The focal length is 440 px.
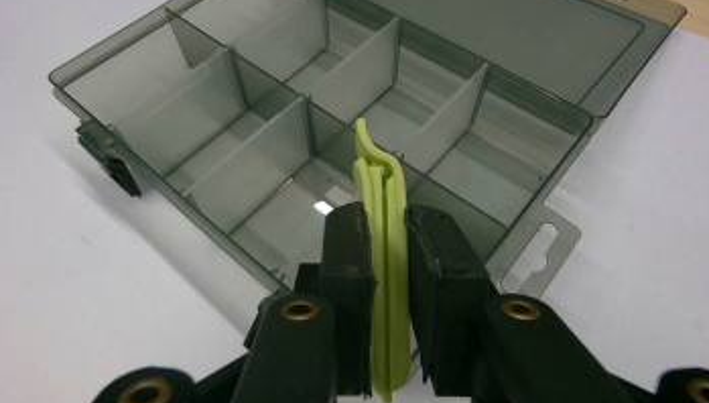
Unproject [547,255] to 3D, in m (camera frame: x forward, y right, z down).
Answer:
(0.152, 0.066, 0.019)

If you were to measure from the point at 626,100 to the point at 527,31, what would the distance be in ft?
0.22

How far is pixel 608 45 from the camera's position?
25.1 cm

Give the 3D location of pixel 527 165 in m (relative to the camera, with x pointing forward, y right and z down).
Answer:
(0.211, 0.082, -0.017)

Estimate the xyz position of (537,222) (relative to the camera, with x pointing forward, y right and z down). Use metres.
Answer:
(0.155, 0.064, 0.008)

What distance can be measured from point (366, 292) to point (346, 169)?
13.5cm

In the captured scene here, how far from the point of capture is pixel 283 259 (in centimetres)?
19.0

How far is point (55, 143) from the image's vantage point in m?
0.23

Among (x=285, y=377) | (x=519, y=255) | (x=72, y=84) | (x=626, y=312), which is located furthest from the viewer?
(x=72, y=84)

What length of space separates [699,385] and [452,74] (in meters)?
0.19

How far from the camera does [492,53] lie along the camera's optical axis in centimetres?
25.1

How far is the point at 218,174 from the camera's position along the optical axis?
0.17 meters

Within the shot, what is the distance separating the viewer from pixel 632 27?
0.26 metres

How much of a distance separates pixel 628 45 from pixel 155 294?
0.28 meters

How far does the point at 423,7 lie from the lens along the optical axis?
273 mm

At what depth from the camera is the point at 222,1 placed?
23.8 centimetres

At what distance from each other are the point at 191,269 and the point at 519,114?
162mm

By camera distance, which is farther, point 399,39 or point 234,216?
point 399,39

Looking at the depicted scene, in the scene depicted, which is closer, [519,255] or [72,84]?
[519,255]

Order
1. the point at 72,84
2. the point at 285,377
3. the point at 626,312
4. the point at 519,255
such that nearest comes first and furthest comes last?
the point at 285,377, the point at 519,255, the point at 626,312, the point at 72,84

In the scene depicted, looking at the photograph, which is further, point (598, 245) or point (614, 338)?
point (598, 245)

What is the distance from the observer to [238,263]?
0.19m

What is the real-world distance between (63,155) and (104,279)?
3.12 inches
